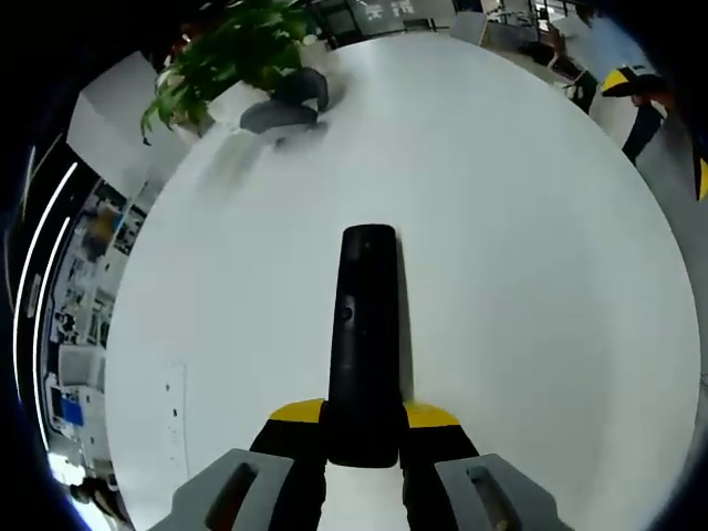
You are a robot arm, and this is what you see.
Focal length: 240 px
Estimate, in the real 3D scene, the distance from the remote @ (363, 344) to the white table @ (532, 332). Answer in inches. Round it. I'd say 4 inches.
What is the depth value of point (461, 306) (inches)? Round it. About 6 inches.
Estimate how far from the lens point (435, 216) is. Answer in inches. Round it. Looks like 7 inches.
